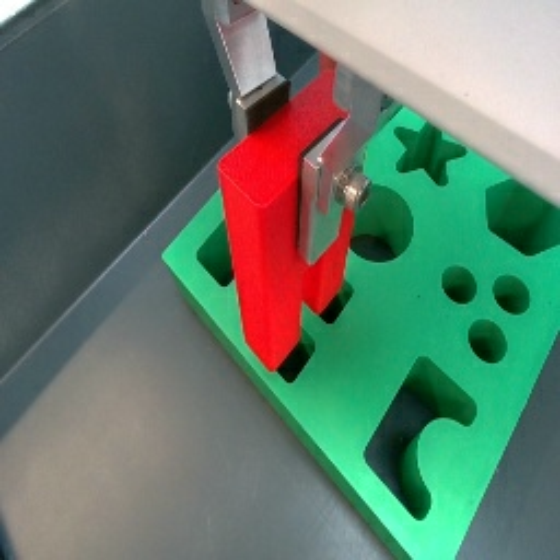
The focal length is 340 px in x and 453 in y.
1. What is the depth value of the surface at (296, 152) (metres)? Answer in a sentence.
The distance between the lens and the surface at (296, 152) is 0.124 metres.
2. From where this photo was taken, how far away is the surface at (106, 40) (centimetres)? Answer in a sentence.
The camera sees the surface at (106, 40) at a depth of 25.9 centimetres.
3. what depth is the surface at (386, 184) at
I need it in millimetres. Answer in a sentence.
In camera coordinates, the surface at (386, 184) has a depth of 259 millimetres.
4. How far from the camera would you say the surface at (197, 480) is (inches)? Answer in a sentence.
Seen from the camera, the surface at (197, 480) lies at a depth of 9.5 inches.
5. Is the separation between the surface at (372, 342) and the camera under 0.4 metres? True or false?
true
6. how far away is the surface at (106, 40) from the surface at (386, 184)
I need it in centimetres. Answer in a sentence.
The actual distance between the surface at (386, 184) and the surface at (106, 40) is close to 23.0 centimetres.
